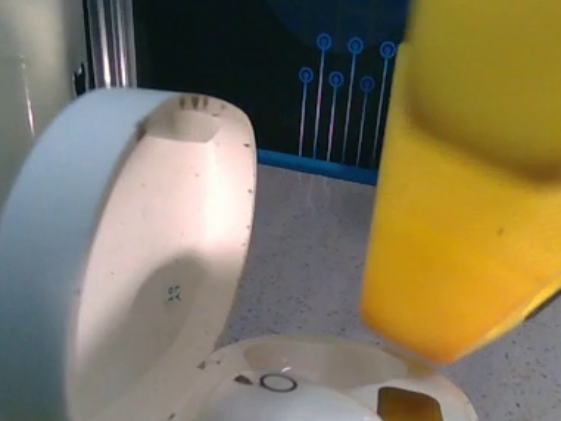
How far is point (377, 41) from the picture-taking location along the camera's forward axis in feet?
2.08

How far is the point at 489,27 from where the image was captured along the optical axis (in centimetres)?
3.9

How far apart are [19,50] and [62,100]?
1.45 inches

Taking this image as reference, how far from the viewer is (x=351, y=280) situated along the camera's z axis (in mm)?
420

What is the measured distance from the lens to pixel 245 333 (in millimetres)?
353

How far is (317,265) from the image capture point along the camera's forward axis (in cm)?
43.8

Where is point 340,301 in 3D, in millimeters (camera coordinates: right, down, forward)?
(42, 63, 393)

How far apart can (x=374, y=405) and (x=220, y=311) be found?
0.04 metres

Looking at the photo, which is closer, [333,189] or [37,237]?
[37,237]

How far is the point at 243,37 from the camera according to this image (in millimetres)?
695

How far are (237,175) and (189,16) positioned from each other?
0.67 m

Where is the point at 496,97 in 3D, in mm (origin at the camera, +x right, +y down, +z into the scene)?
(15, -8, 40)

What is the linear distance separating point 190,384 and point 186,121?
3.1 centimetres

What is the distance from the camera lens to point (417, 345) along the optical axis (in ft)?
0.27

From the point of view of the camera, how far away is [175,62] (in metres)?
0.74

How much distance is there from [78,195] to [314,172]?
646 millimetres

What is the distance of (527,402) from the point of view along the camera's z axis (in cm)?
30.1

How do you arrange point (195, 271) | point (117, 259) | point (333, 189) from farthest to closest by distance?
point (333, 189) > point (195, 271) > point (117, 259)

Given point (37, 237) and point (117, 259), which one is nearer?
point (37, 237)

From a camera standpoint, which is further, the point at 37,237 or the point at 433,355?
the point at 433,355

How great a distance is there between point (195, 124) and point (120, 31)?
0.72m

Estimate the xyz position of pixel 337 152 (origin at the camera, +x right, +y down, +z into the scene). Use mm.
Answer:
(70, -69, 695)

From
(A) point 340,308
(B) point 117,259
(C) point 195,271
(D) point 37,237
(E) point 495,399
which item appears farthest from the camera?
(A) point 340,308
